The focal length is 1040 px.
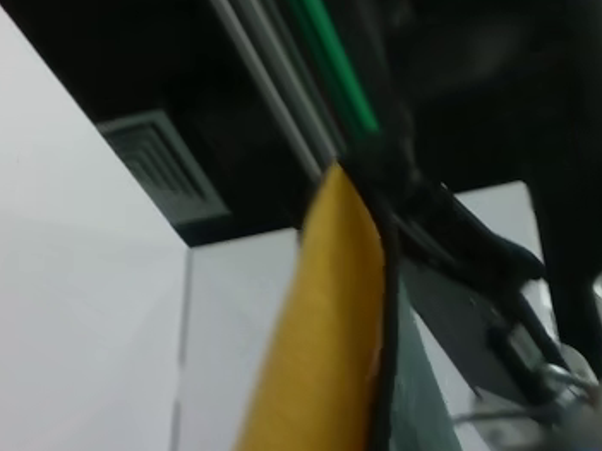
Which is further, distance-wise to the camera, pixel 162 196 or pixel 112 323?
pixel 162 196

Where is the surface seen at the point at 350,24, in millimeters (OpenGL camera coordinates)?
(154, 622, -3242)

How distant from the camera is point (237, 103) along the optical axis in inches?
129.64

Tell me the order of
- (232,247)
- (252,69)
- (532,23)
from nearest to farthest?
(232,247) → (252,69) → (532,23)

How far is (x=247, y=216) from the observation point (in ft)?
12.39

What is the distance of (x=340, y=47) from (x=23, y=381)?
93.85 inches

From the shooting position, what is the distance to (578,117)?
4.01 meters

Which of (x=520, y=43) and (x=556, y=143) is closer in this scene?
(x=520, y=43)

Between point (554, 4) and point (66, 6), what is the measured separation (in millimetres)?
1613

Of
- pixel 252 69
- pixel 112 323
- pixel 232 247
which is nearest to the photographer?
pixel 112 323

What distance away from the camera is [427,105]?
367.4 centimetres

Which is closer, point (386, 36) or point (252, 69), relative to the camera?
point (252, 69)

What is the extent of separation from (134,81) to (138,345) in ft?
7.52

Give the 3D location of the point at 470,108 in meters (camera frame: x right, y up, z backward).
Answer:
(0.655, 0.451, -4.027)

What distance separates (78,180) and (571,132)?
3.33 metres

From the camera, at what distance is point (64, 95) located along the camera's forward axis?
3.463 feet

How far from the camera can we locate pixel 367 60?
335.9 centimetres

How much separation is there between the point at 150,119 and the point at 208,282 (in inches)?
86.92

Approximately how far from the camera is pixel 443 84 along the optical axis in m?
3.56

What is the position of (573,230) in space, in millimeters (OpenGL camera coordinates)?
(1203, -23, -4592)

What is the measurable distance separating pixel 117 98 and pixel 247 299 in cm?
226.6

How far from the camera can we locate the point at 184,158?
3.52 m

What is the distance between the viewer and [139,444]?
1015 millimetres
